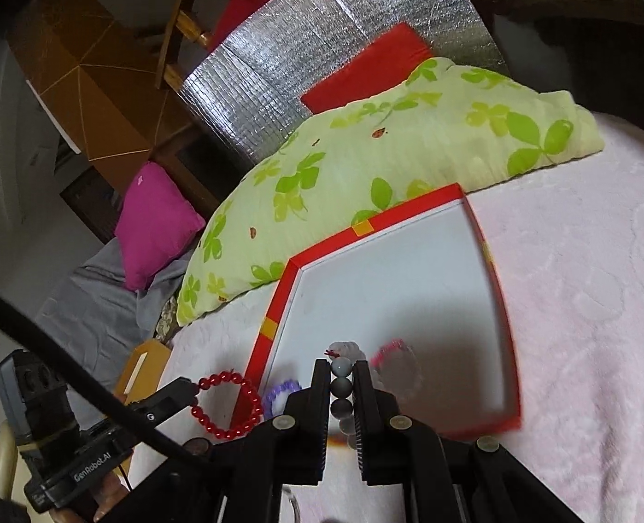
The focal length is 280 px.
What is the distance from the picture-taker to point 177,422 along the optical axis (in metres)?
0.376

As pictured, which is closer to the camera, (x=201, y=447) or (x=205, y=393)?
(x=201, y=447)

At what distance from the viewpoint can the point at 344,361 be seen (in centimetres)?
11.6

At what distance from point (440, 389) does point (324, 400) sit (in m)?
0.131

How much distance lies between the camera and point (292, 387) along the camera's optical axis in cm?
26.3

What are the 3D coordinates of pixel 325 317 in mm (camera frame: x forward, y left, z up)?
(317, -4, -64)

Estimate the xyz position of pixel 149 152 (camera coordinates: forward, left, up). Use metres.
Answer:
(0.829, 0.619, 0.408)

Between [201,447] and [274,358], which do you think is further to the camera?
[274,358]

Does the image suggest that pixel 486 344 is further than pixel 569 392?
Yes

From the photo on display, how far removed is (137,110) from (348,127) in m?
0.892

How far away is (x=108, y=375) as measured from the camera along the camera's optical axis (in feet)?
2.041

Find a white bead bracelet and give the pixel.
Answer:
[342,385]

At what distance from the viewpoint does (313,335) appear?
12.19 inches

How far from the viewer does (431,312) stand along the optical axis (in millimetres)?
230

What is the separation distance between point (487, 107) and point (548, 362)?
0.295 meters

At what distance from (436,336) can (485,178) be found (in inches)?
8.27

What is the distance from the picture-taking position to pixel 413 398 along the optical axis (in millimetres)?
185

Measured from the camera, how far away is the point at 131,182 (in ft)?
3.091
